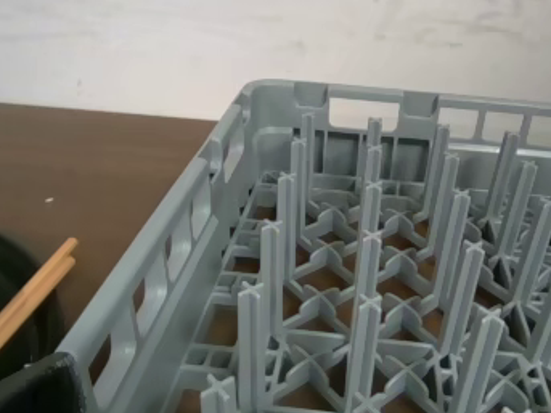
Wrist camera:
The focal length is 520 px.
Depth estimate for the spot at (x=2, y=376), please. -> 30.8 cm
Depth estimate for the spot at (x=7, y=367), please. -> 31.2 cm
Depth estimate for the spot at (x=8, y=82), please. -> 66.9 cm
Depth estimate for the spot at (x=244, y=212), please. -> 43.0 cm
